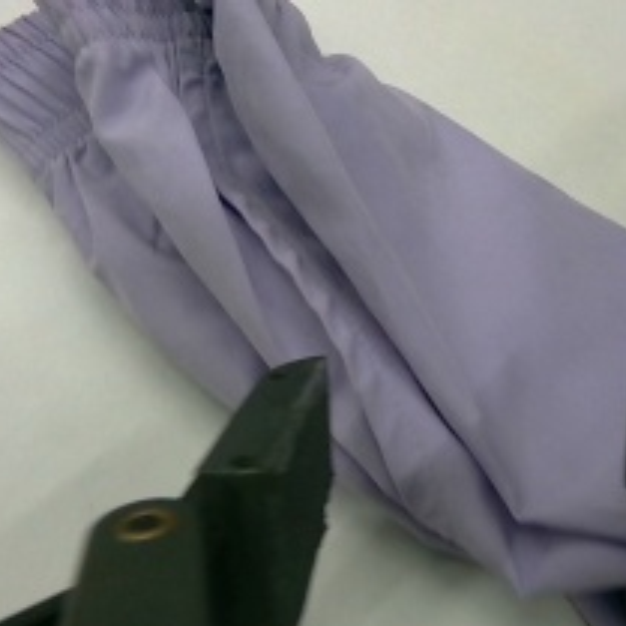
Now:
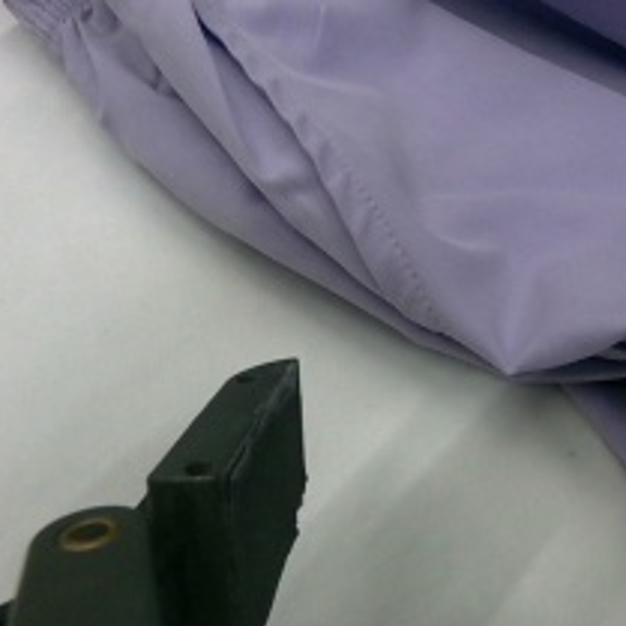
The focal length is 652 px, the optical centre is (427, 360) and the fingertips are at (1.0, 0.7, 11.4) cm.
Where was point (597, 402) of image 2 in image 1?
[601, 609]
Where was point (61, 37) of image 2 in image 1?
[51, 174]
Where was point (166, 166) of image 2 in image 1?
[168, 336]
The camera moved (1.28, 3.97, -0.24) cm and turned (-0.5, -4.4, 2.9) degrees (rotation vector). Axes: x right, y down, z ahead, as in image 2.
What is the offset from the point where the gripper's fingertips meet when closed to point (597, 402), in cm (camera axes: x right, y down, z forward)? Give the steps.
Match in image 1: (601, 609)
Lens distortion: small
With the camera's turn undone = (601, 609) rotated by (0.5, 4.4, -2.9) degrees = (668, 598)
Disparity in y = 598 - 402 = 196 px
Pixels from centre = 598 - 360 = 238 px
Depth = (focal length * move down - pixels from centre * move ahead) / disparity = (652 * 3.97 - 238 * (-0.24)) / 196 = (2588.44 - (-57.12)) / 196 = 2645.56 / 196 = 13.5 cm
Right of the camera = (x - centre x) * depth / focal length = (597 - 427) * 13.5 / 652 = 3.5 cm
Down from the camera = (y - centre y) * depth / focal length = (402 - 360) * 13.5 / 652 = 0.9 cm
From the fingertips = (right, down, depth) - fingertips = (3.5, 0.9, 13.5) - (1.0, 0.7, 11.4) = (2.5, 0.2, 2.1) cm
Between the fingers? no
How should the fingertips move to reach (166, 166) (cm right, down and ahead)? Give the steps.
Match in image 1: (168, 336)
Lens distortion: small
With the camera's turn undone = (168, 336) rotated by (0.5, 4.4, -2.9) degrees = (223, 343)
Disparity in y = 343 - 166 = 177 px
Pixels from centre = 343 - 360 = -17 px
Depth = (focal length * move down - pixels from centre * move ahead) / disparity = (652 * 3.97 - (-17) * (-0.24)) / 177 = (2588.44 - 4.08) / 177 = 2584.36 / 177 = 14.6 cm
Right of the camera = (x - centre x) * depth / focal length = (166 - 427) * 14.6 / 652 = -5.8 cm
Down from the camera = (y - centre y) * depth / focal length = (166 - 360) * 14.6 / 652 = -4.3 cm
From the fingertips = (right, down, depth) - fingertips = (-5.8, -4.3, 14.6) - (1.0, 0.7, 11.4) = (-6.8, -5.0, 3.2) cm
Between the fingers? no
